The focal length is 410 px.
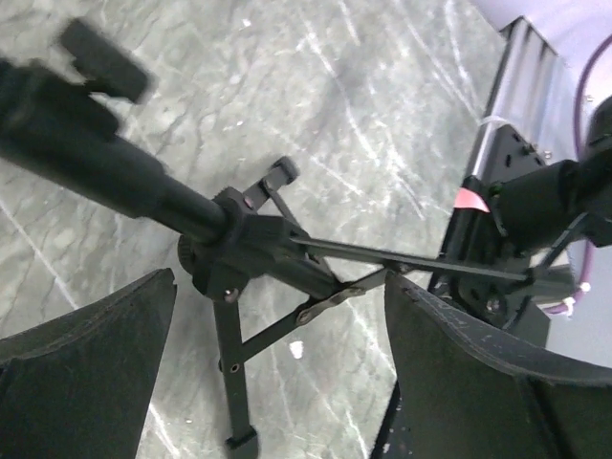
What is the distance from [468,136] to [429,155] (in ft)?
0.21

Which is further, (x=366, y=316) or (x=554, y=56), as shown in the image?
(x=554, y=56)

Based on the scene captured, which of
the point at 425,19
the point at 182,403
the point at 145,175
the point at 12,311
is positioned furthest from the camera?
the point at 425,19

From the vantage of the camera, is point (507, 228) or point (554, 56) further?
point (554, 56)

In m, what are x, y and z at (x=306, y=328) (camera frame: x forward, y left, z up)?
(0.242, 0.000, -0.058)

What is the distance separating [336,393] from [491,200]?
20.9cm

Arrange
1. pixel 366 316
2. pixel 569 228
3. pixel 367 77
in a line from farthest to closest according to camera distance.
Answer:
pixel 367 77 → pixel 569 228 → pixel 366 316

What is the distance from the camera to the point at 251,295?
0.755 feet

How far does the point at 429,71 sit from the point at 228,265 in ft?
1.01

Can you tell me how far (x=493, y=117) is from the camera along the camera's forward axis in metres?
0.40

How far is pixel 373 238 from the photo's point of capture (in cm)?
28.7

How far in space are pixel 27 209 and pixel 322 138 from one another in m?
0.18

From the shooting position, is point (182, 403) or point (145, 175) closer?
point (145, 175)

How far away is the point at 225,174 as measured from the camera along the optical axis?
24.2cm

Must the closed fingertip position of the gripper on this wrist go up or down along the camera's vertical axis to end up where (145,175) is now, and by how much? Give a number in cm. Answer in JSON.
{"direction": "up", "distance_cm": 3.3}

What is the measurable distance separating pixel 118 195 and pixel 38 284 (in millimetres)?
108

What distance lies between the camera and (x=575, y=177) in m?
0.28

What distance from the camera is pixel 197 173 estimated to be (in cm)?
23.3

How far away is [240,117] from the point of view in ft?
0.85

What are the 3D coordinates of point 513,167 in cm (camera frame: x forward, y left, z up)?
(38.5, -19.1, 5.7)

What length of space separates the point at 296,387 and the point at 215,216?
133mm

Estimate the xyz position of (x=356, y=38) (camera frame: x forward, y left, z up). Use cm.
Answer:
(33.5, -4.1, 15.5)

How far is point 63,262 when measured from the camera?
187mm

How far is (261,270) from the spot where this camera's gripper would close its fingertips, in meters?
0.01

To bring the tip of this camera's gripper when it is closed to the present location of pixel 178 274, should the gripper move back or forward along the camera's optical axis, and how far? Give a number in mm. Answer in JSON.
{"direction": "forward", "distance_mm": 64}

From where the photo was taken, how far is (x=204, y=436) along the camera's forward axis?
198 millimetres

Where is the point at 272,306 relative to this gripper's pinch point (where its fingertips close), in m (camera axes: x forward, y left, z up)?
(0.086, 0.009, -0.025)
